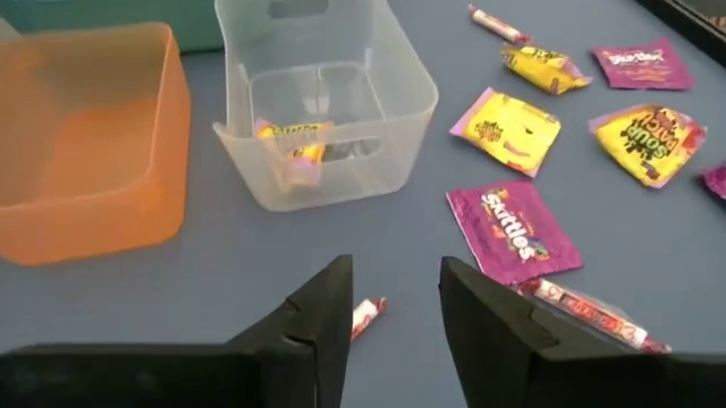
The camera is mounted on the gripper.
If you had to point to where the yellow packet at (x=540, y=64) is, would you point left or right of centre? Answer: right
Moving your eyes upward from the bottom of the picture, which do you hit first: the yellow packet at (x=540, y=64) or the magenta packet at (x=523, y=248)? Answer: the magenta packet
